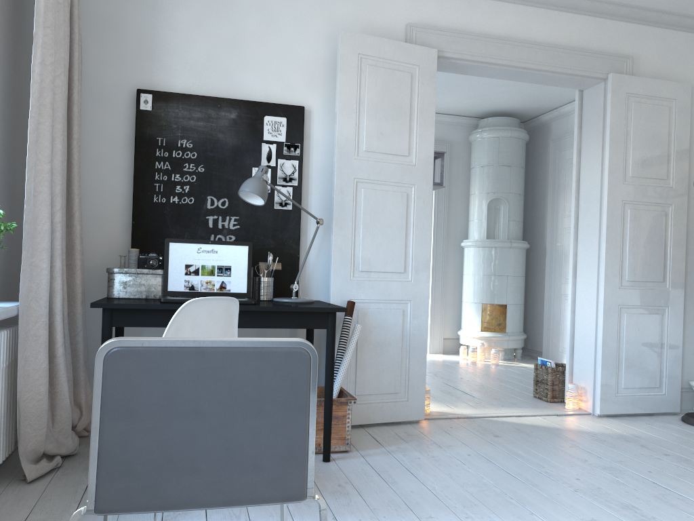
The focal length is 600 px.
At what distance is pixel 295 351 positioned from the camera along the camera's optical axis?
1205 mm

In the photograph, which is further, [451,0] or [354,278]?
[451,0]

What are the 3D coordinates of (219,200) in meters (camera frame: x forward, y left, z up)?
(3.46, 0.74, 0.41)

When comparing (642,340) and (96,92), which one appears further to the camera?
(642,340)

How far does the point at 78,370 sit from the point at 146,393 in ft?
6.95

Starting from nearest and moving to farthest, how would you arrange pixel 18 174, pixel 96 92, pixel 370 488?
pixel 370 488 → pixel 18 174 → pixel 96 92

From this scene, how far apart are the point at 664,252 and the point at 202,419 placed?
3.96 m

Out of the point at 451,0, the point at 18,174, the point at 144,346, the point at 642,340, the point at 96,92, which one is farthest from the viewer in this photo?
the point at 642,340

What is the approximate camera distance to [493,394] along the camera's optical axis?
4.77 meters

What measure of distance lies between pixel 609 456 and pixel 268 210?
7.61ft

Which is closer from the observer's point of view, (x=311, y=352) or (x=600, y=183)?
(x=311, y=352)

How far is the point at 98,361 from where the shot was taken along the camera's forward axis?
1118mm

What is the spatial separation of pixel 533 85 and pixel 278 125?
335 centimetres

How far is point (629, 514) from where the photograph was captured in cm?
241

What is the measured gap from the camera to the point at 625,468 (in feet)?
9.87

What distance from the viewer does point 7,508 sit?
7.41 ft

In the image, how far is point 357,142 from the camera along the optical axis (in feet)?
11.7

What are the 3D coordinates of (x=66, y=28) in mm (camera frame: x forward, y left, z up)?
(2788, 1300, 1125)

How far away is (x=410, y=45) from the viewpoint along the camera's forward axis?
12.1 ft

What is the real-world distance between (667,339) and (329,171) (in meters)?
2.67

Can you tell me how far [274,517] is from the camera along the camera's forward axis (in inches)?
89.0

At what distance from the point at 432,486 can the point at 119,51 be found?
2827mm

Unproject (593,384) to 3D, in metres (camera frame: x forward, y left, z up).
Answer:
(4.18, -1.71, -0.78)
